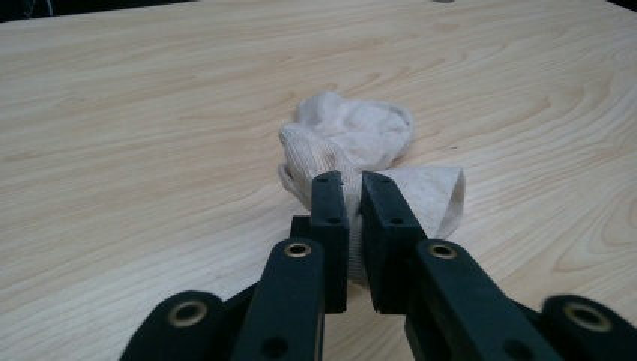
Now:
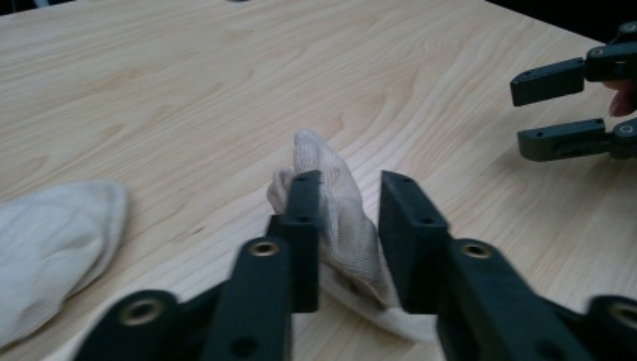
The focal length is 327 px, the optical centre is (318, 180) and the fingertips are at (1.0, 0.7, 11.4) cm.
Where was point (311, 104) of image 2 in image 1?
[520, 85]
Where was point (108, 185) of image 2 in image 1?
[394, 106]
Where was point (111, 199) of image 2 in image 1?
[401, 114]
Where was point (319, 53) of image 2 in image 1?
[518, 50]
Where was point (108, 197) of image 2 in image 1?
[398, 113]
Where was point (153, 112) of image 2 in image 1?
[399, 69]
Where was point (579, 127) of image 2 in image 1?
out of view
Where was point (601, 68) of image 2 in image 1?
out of view
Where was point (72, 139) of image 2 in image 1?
[349, 76]
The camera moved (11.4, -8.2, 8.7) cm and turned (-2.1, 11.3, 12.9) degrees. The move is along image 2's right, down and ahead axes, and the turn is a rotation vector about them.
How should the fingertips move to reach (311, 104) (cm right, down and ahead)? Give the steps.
Match in image 1: (520, 85)
Lens distortion: small
Corrected for the turn = (520, 85) rotated by (2.1, -11.3, -12.9) degrees = (417, 48)
Disparity in x = 417 − 311 = 106 px
Pixels from centre = 417 − 318 = 99 px
Depth = (focal length × move right − pixels from centre × move ahead) ÷ disparity = (327 × 11.4 − 99 × 8.7) ÷ 106 = (3727.8 − 861.3) ÷ 106 = 2866.5 ÷ 106 = 27.0 cm
Right of the camera = (x − centre x) × depth ÷ focal length = (311 − 318) × 27.0 ÷ 327 = -0.6 cm
Down from the camera = (y − centre y) × depth ÷ focal length = (104 − 180) × 27.0 ÷ 327 = -6.3 cm
Offset = (right, down, depth) − fingertips = (-0.6, -6.3, 27.0) − (1.0, 0.7, 11.4) = (-1.6, -7.0, 15.6) cm
Is that point where the fingertips would close? no
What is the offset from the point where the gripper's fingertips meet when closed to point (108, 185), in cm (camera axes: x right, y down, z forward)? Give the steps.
Match in image 1: (394, 106)
Lens distortion: small
Corrected for the turn = (394, 106) rotated by (2.1, -11.3, -12.9) degrees = (310, 87)
Disparity in x = 310 − 108 = 202 px
Pixels from centre = 310 − 318 = -8 px
Depth = (focal length × move right − pixels from centre × move ahead) ÷ disparity = (327 × 11.4 − (-8) × 8.7) ÷ 202 = (3727.8 − (-69.6)) ÷ 202 = 3797.4 ÷ 202 = 18.8 cm
Right of the camera = (x − centre x) × depth ÷ focal length = (108 − 318) × 18.8 ÷ 327 = -12.1 cm
Down from the camera = (y − centre y) × depth ÷ focal length = (185 − 180) × 18.8 ÷ 327 = 0.3 cm
Offset = (right, down, depth) − fingertips = (-12.1, 0.3, 18.8) − (1.0, 0.7, 11.4) = (-13.1, -0.4, 7.4) cm
Is that point where the fingertips would close? no
